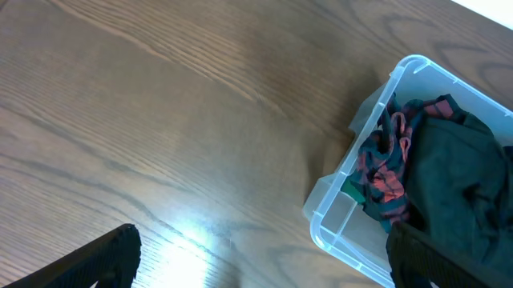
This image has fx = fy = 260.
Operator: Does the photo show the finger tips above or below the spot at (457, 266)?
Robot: The finger tips appear above the spot at (457, 266) in the photo.
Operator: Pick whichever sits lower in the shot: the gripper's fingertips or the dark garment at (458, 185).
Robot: The gripper's fingertips are lower in the shot.
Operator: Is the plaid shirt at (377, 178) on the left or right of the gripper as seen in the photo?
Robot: The answer is right.
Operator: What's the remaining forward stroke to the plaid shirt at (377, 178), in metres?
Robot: 0.205 m in the pointing direction.
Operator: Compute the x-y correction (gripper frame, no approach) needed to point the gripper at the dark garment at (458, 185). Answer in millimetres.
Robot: It's 237 mm right and 104 mm down in the gripper's frame.
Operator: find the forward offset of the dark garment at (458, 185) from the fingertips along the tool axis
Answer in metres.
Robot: Approximately 0.181 m.
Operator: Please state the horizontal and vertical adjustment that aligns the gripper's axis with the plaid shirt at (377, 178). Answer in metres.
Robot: The alignment correction needed for the plaid shirt at (377, 178) in the gripper's frame is 0.151 m right and 0.111 m down.
